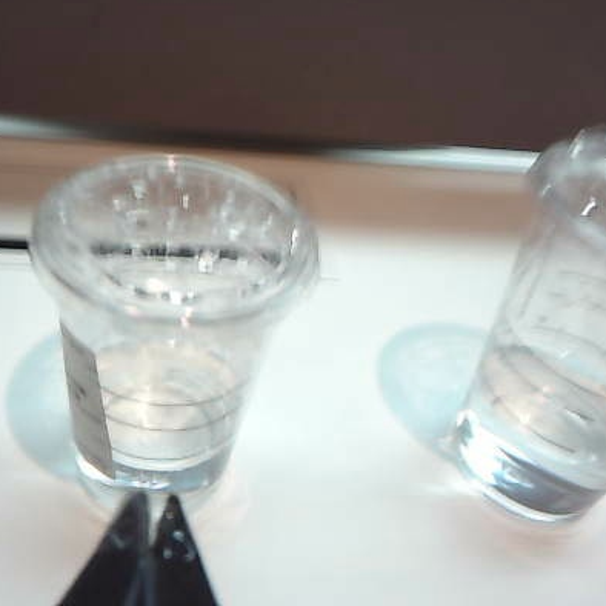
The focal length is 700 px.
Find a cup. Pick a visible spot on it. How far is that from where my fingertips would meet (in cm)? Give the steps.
Where the fingertips would meet: at (155, 518), depth ≈ 9.5 cm
Cup: at (171, 259), depth ≈ 24.0 cm
Ahead = object depth − fingertip depth = 24.0 − 9.5 = 14.5 cm
Right of the fingertips ≈ -0.9 cm
Down from the fingertips ≈ -3.1 cm
Straight-line distance = √(ahead² + right² + down²) = √(14.5² + (-0.9)² + (-3.1)²) = 14.9 cm
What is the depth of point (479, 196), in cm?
55.8
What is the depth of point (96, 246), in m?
0.232
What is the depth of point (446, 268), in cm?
46.7
